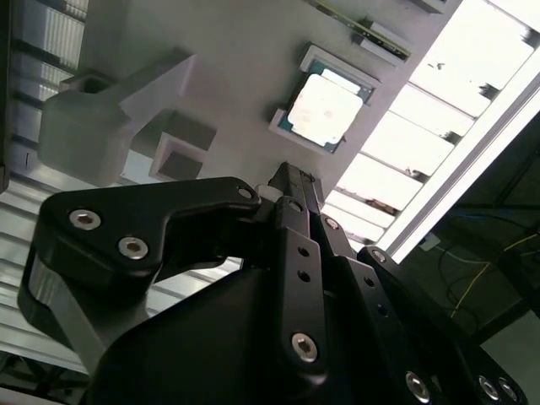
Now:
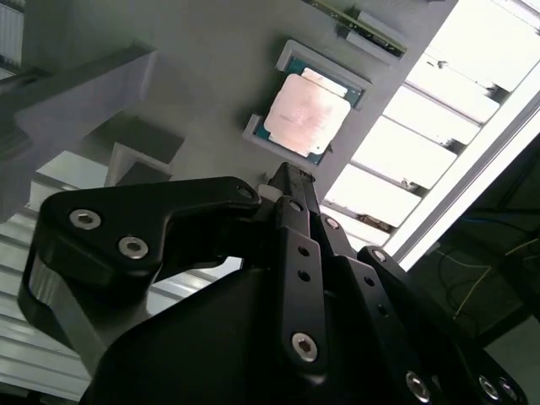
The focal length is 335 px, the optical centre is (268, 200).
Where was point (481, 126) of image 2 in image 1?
[475, 119]
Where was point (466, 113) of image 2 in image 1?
[461, 108]
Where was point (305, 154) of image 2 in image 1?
[322, 144]
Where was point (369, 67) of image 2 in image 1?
[379, 69]
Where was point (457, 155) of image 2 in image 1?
[454, 145]
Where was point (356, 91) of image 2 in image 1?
[367, 89]
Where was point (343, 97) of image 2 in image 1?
[357, 94]
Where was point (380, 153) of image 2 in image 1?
[387, 144]
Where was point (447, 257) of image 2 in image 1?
[447, 253]
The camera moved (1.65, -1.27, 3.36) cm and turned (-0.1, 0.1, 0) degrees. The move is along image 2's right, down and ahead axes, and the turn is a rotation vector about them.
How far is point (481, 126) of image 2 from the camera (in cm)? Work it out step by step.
In image 1: (475, 119)
Lens distortion: small
Without the rotation = (475, 119) rotated by (0.1, -0.1, 0) degrees = (474, 118)
Parallax in y = 118 − 126 = -8 px, too small to triangulate
Depth ≈ 22.3 cm
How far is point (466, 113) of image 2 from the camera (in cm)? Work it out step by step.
In image 1: (461, 108)
Lens distortion: small
Without the rotation = (461, 108) rotated by (0.1, -0.1, 0) degrees = (460, 107)
Parallax in x = 460 − 466 = -6 px, too small to triangulate
Depth ≈ 21.9 cm
